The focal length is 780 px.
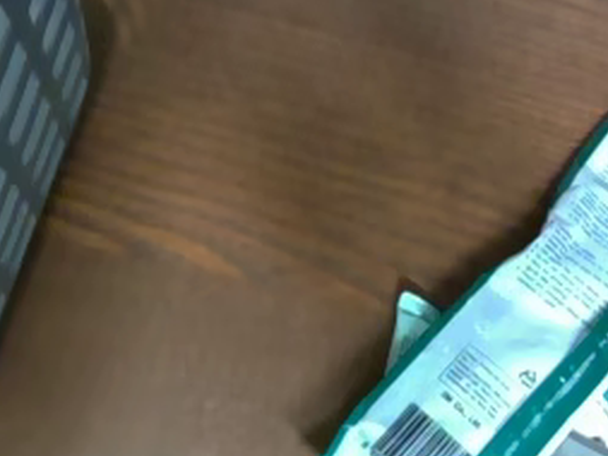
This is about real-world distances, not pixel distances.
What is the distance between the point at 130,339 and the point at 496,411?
0.583ft

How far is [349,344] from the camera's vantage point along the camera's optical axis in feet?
1.275

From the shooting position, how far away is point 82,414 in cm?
37.5

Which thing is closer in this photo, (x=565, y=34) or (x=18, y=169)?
(x=18, y=169)

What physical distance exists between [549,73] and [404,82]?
0.082 m

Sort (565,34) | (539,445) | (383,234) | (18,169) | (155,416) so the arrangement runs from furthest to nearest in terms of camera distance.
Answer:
(565,34), (383,234), (155,416), (539,445), (18,169)

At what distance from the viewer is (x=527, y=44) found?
43.6 cm

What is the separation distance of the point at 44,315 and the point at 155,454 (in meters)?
0.087

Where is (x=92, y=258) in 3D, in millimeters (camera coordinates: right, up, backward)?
(-104, -15, -393)

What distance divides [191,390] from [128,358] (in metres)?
0.034

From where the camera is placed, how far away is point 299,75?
0.423 meters

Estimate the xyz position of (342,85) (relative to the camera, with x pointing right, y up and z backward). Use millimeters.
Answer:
(21, 76, -423)

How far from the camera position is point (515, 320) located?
358 mm

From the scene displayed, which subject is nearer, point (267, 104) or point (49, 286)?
point (49, 286)

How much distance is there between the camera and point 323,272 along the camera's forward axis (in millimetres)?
397

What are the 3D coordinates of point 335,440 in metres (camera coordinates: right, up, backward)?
(0.014, -0.094, -0.341)

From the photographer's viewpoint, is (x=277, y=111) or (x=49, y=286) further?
(x=277, y=111)

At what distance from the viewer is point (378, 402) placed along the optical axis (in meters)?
0.345

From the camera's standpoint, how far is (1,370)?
14.87 inches

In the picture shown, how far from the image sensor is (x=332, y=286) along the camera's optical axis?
395 millimetres

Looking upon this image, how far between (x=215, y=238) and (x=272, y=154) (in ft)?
0.176

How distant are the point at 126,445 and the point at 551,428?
19.9 cm

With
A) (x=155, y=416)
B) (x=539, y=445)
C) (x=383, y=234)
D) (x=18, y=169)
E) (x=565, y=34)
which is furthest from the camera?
(x=565, y=34)
